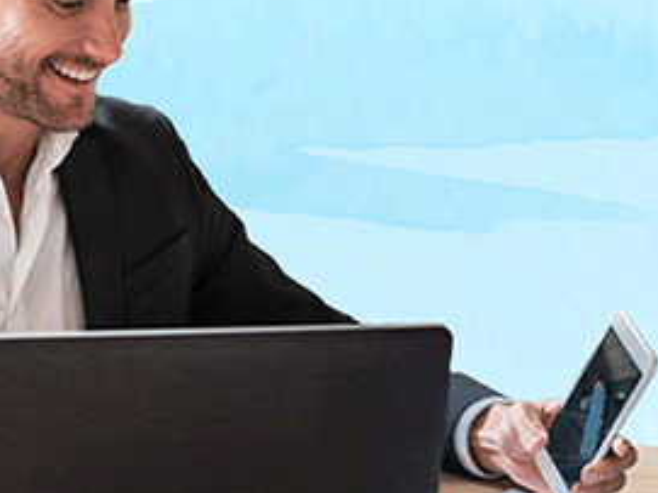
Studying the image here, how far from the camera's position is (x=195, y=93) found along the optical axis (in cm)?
365

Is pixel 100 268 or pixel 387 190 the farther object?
pixel 387 190

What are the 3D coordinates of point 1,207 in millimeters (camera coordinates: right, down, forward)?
(-369, -44, 1667)

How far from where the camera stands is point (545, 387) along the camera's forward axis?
3679 mm

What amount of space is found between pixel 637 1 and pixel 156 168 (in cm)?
200

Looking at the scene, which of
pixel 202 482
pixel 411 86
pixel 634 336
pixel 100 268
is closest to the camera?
pixel 202 482

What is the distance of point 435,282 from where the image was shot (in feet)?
12.0

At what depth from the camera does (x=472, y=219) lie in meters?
3.62

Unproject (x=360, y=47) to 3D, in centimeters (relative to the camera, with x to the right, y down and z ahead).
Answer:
(8, -48, 358)

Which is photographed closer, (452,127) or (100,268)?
(100,268)

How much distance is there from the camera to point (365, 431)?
107 centimetres

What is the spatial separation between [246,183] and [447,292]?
567mm

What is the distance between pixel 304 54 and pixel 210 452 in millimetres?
2650

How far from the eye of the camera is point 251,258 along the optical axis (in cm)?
195

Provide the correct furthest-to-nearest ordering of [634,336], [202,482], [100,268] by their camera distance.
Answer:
[100,268] → [634,336] → [202,482]

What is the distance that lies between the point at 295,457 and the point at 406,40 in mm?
2595

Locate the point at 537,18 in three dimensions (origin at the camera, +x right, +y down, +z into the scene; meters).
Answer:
(0.51, -0.55, 3.60)

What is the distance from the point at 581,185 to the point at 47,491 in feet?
8.94

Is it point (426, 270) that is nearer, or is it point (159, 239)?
point (159, 239)

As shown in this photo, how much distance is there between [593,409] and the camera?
152 cm

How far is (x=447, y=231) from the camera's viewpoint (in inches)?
142

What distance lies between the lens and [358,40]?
3581 mm

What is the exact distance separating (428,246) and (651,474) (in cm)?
198
